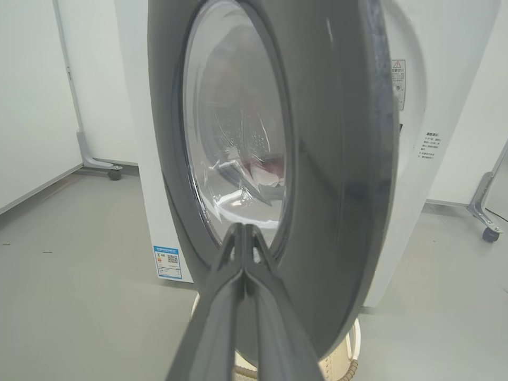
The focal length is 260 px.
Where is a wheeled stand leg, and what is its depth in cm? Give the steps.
Position in the image: (490, 234)
Opposite edges: (479, 184), (488, 241)
Apparent span = √((488 − 479)² + (241 − 184)²) = 58 px
Actual span ≈ 21.3 cm
Depth = focal length × actual span ÷ apparent span = 260 × 21.3 ÷ 58 = 95.5 cm
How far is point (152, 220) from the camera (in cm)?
56.0
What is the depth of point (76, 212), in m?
0.93
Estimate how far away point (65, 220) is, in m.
0.88
